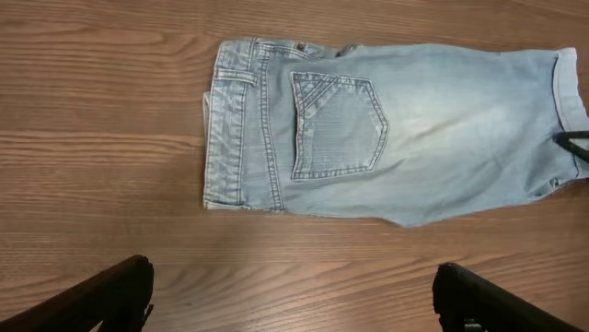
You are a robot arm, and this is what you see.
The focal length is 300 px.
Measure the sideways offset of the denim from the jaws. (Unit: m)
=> About 0.134 meters to the right, I think.
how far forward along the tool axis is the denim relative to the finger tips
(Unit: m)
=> Roughly 0.301 meters.
